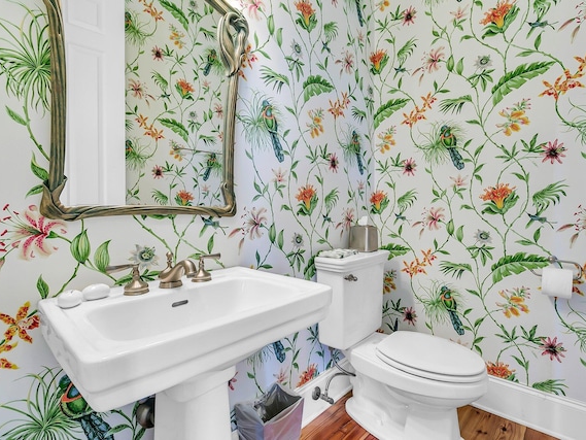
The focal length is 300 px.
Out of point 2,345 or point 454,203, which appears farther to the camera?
point 454,203

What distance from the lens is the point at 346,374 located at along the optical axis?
165cm

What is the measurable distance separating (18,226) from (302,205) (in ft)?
3.41

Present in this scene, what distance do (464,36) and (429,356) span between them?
1656 mm

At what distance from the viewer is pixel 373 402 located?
1.48 meters

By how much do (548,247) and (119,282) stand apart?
1.80 metres

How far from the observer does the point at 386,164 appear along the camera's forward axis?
6.30ft

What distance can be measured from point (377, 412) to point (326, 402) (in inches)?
10.4

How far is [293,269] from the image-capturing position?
4.75ft

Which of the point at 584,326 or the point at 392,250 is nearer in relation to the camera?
the point at 584,326

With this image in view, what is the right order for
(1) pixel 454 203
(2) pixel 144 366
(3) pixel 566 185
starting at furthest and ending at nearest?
(1) pixel 454 203 > (3) pixel 566 185 > (2) pixel 144 366

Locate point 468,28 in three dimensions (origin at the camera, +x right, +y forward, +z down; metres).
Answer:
(0.95, 1.56, -1.04)

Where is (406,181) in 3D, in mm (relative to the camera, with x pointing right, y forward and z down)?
(713, 1825, -239)

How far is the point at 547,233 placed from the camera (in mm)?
1364

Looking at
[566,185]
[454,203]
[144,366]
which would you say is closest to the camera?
[144,366]

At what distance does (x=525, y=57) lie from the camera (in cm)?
140

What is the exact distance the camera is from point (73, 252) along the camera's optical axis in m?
0.84

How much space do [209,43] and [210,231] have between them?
27.7 inches

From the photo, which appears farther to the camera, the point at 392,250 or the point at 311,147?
the point at 392,250

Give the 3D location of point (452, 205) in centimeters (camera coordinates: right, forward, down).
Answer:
(91, 164, -8)

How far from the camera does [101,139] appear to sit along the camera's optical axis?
2.90 ft

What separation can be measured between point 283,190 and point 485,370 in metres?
1.14

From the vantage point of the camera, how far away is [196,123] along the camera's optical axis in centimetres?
110
